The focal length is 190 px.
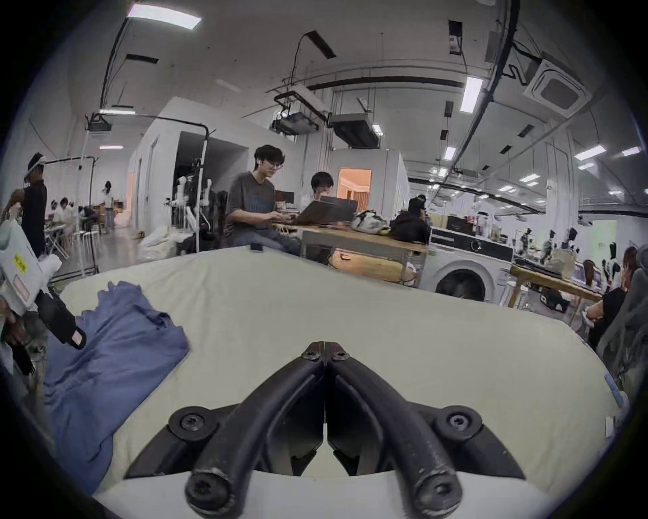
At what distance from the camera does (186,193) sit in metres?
2.315

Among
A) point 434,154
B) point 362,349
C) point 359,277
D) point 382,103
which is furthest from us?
point 434,154

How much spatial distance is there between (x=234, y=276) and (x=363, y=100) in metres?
7.242

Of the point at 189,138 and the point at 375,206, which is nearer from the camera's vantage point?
the point at 189,138

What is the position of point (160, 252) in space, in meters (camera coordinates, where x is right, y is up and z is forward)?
(-2.456, 0.112, 2.210)

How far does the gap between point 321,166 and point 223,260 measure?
5.797 meters

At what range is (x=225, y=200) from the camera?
427.9 cm

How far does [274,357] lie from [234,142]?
5068mm

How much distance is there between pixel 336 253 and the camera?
189.4 centimetres

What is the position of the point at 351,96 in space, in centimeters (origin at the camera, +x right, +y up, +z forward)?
(93.0, 547.1, 489.6)

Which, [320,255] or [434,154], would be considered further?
[434,154]

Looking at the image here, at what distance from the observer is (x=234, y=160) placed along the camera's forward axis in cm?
437.9

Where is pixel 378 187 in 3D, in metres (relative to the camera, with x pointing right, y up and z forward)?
(1.718, 2.295, 5.645)

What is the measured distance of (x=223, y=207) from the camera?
4.242m

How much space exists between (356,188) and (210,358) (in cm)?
653.0

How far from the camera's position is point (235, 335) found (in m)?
0.355

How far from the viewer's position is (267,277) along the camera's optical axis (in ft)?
2.324

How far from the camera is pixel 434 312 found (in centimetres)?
58.8

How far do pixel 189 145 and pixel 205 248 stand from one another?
302.8 cm

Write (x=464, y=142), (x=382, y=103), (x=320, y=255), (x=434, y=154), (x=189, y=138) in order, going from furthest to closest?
(x=434, y=154), (x=382, y=103), (x=464, y=142), (x=189, y=138), (x=320, y=255)

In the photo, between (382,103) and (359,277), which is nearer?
(359,277)

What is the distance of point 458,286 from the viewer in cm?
100.7

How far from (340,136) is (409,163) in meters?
3.662
